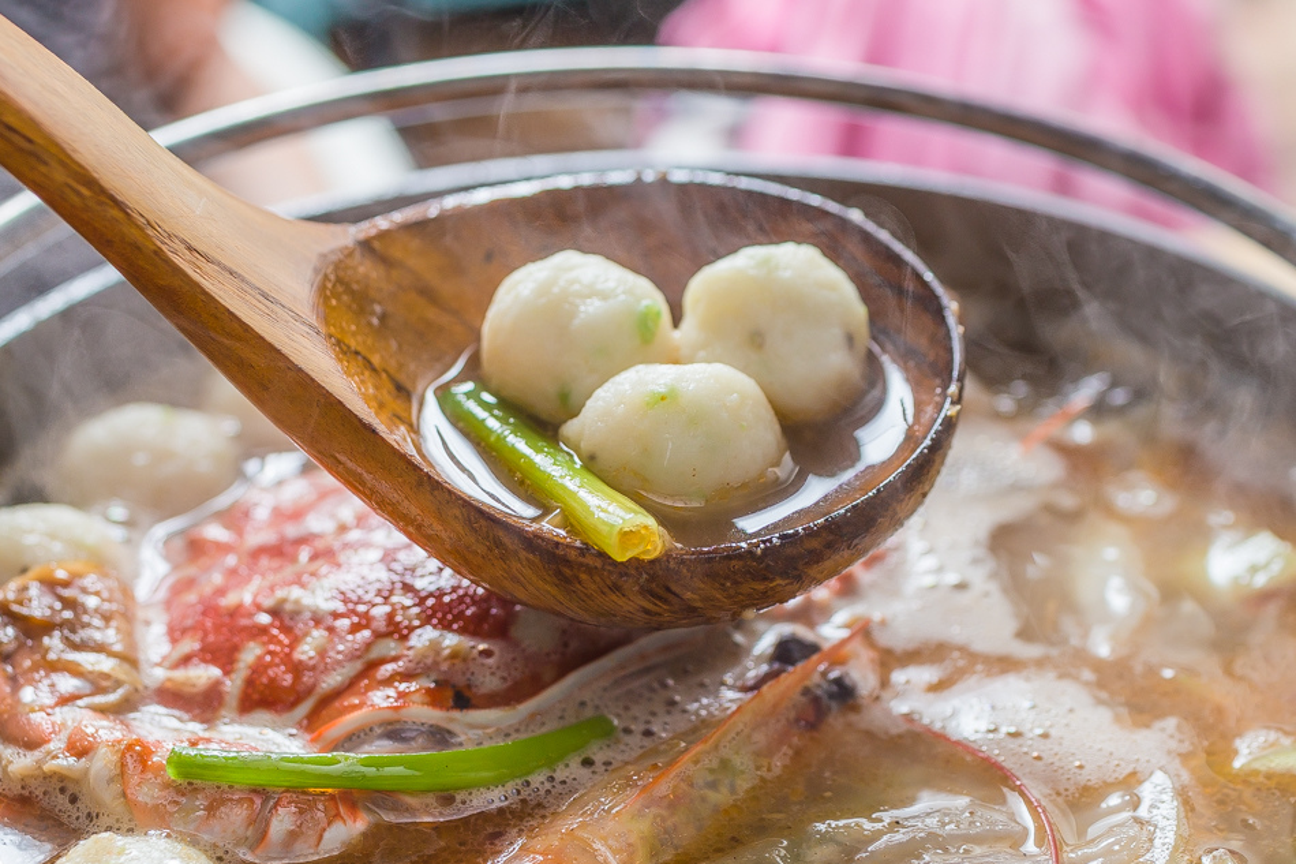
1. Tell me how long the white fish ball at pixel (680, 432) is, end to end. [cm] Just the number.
2.7
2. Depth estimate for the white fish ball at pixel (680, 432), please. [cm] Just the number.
20.6
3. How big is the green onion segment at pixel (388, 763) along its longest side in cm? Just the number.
5.4
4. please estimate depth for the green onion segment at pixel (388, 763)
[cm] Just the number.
20.9
